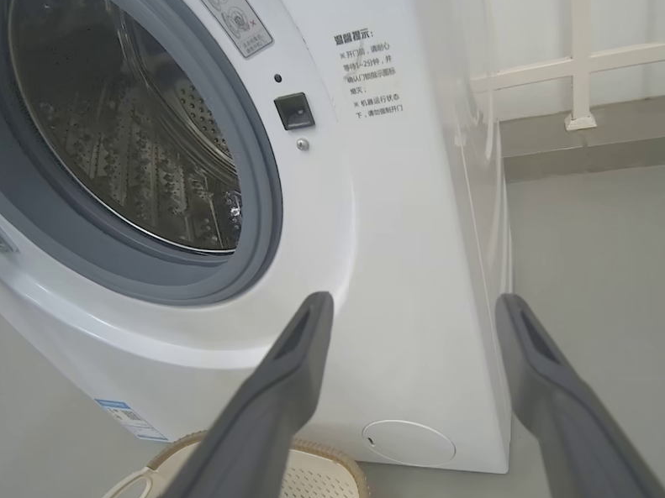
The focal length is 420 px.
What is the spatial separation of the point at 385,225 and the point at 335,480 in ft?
1.00

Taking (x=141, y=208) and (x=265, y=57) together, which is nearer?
(x=265, y=57)

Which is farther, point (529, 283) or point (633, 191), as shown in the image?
point (633, 191)

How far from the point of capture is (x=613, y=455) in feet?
0.17

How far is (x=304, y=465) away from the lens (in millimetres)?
456

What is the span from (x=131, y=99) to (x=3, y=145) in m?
0.29

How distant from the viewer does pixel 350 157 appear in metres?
0.27

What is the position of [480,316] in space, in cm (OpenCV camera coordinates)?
(11.9, 5.4, 31.6)

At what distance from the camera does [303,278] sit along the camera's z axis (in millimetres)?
376

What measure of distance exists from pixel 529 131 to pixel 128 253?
3.199 ft

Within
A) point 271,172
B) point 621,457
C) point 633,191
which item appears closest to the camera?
point 621,457

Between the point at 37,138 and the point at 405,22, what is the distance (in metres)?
0.45

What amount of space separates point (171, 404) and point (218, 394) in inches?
4.22

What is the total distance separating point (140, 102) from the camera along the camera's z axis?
727 mm

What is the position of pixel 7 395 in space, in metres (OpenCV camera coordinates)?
(-0.713, 0.325, 0.989)

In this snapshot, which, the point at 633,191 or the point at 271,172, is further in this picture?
the point at 633,191

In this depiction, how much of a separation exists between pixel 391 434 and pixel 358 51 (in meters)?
0.39

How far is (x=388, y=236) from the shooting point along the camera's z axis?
293 mm

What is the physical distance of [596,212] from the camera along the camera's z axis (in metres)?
0.80

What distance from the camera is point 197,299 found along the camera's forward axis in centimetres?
44.3

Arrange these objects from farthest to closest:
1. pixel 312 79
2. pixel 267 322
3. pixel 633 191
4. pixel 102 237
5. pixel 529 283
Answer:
1. pixel 633 191
2. pixel 529 283
3. pixel 102 237
4. pixel 267 322
5. pixel 312 79

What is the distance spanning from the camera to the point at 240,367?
461 millimetres

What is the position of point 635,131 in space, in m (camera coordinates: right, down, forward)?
(0.711, -0.284, 0.878)
